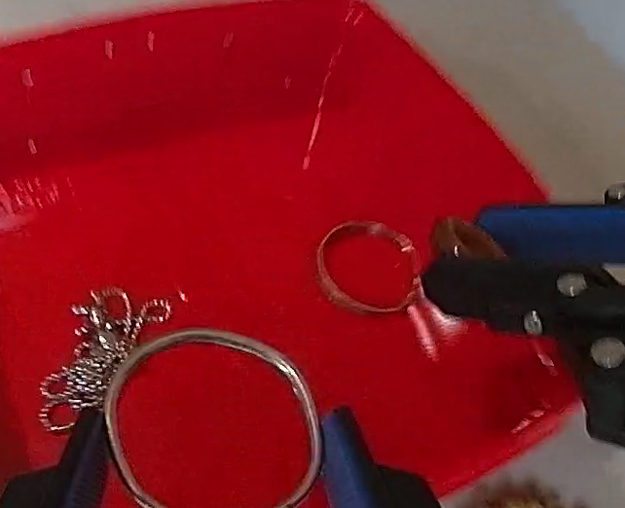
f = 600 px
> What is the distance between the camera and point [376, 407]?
22.9 centimeters.
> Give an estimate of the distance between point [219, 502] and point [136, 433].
3.9 centimeters.
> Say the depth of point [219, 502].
19.3 centimeters.
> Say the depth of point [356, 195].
29.6 centimeters.
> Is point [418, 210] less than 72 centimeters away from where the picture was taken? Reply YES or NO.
YES.
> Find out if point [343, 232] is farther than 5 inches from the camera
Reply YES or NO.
YES.
